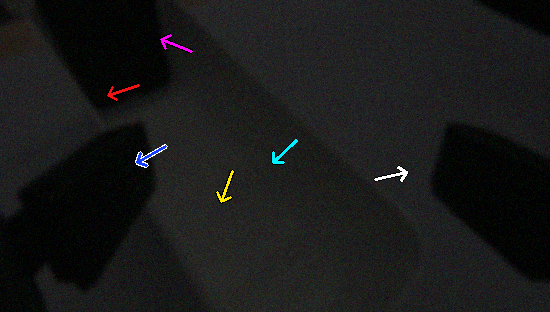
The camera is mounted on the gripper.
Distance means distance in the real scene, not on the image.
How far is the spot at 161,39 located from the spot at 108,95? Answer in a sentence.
The distance of the spot at 161,39 from the spot at 108,95 is about 7.0cm.

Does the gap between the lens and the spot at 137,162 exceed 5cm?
yes

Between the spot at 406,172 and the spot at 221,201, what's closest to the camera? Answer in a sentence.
When the spot at 406,172 and the spot at 221,201 are compared by distance to the camera, the closer is the spot at 221,201.

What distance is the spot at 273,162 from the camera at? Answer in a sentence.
Judging by eye, the spot at 273,162 is 21.1cm from the camera.

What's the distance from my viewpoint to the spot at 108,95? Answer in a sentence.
The spot at 108,95 appears at a camera distance of 25.5cm.

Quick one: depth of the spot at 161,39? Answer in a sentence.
From the lens, the spot at 161,39 is about 25.3cm away.

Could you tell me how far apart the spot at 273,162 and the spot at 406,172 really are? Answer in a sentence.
The actual distance between the spot at 273,162 and the spot at 406,172 is close to 14.4cm.

